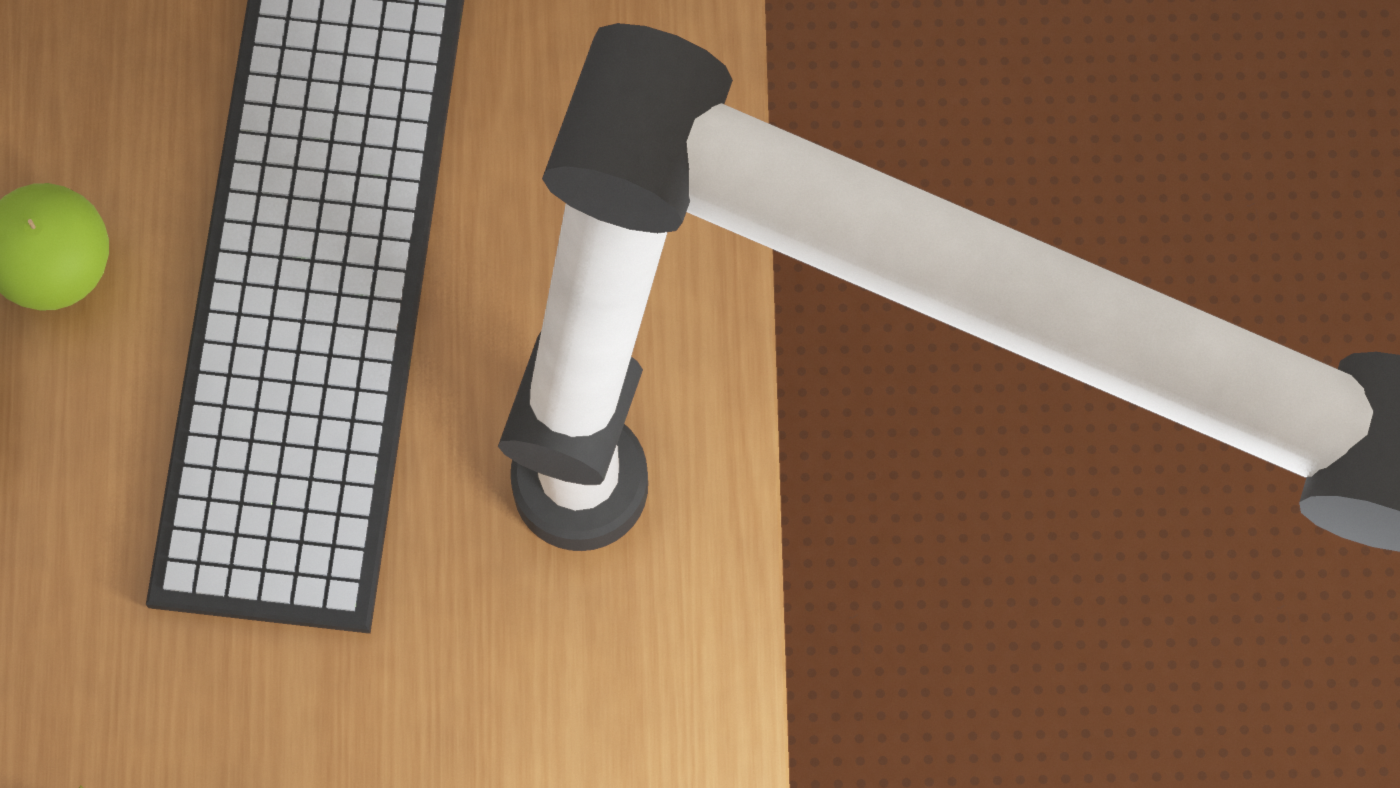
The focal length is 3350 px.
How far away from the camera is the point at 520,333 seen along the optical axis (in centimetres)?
199.0

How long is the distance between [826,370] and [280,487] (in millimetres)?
893

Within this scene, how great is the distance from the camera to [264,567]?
193.4cm

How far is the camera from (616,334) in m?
1.589

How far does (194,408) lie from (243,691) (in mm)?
169

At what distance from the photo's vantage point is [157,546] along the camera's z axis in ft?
6.358

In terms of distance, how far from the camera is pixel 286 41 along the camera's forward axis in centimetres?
202.6

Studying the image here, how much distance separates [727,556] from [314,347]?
0.894ft

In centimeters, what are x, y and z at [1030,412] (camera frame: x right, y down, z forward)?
(27.2, 1.5, 275.3)

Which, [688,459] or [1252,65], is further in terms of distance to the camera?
[1252,65]

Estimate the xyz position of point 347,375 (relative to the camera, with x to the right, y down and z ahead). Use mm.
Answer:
(-207, -11, 1964)

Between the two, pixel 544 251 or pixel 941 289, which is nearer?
pixel 941 289

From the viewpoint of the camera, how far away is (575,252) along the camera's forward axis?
1486 millimetres

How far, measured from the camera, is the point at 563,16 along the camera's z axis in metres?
2.049

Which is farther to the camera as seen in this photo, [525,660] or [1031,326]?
[525,660]

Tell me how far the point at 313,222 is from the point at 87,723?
32.3 cm

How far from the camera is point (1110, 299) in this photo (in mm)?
1371
